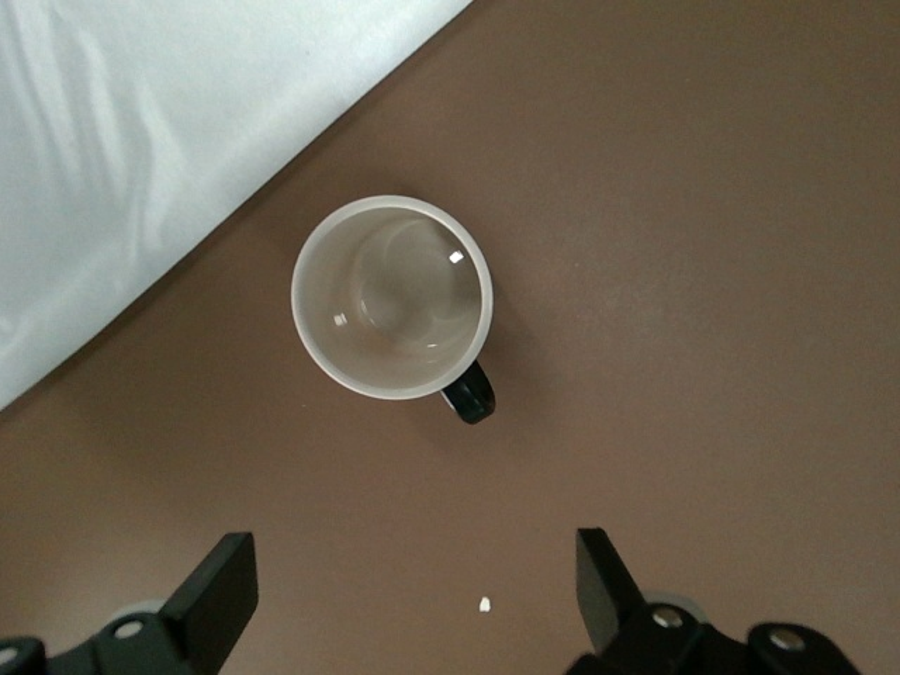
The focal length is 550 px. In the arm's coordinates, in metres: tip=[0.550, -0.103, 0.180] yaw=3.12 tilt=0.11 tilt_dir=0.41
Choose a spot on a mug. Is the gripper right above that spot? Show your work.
Mug: pixel (394, 296)
Going straight down, the gripper lands at: (452, 420)
Error right in the image ≈ -0.041 m
Error up in the image ≈ 0.058 m
Image right, in the arm's axes = (cos(yaw), sin(yaw)) = (cos(3.12), sin(3.12)) = (-1.000, 0.022)
Image up, in the arm's axes = (-sin(yaw), cos(yaw)) = (-0.022, -1.000)
Move = error right × image right + error up × image up = -0.041 × (-1.000, 0.022) + 0.058 × (-0.022, -1.000) = (0.040, -0.059) m
New position = tip + move = (0.550, -0.103) + (0.040, -0.059) = (0.590, -0.162) m
Distance to move = √(0.040² + (-0.059)²) = 0.071 m
Lined up (within 0.02 m)? 0.071 ≥ 0.02, so no
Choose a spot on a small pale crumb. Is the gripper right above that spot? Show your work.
Small pale crumb: pixel (483, 605)
Going straight down, the gripper lands at: (452, 420)
Error right in the image ≈ 0.013 m
Error up in the image ≈ -0.151 m
Image right, in the arm's axes = (cos(yaw), sin(yaw)) = (cos(3.12), sin(3.12)) = (-1.000, 0.022)
Image up, in the arm's axes = (-sin(yaw), cos(yaw)) = (-0.022, -1.000)
Move = error right × image right + error up × image up = 0.013 × (-1.000, 0.022) + (-0.151) × (-0.022, -1.000) = (-0.010, 0.151) m
New position = tip + move = (0.550, -0.103) + (-0.010, 0.151) = (0.540, 0.048) m
Distance to move = √((-0.010)² + 0.151²) = 0.151 m
Lined up (within 0.02 m)? 0.151 ≥ 0.02, so no
